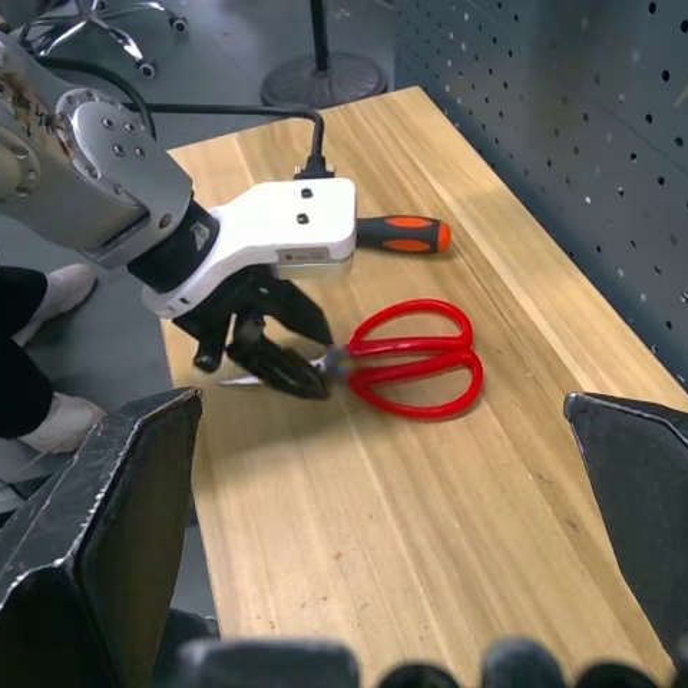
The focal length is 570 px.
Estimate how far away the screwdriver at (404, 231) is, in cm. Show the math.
Physical size ~ 2.5 cm
Endpoints: (404, 215), (404, 251)
Size in the image = 251 - 215 = 36 px
Depth = focal length * physical size / size in the image = 570 * 2.5 / 36 = 39.6 cm
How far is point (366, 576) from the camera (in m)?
0.273
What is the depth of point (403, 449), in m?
0.316
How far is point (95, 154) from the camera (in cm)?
22.0
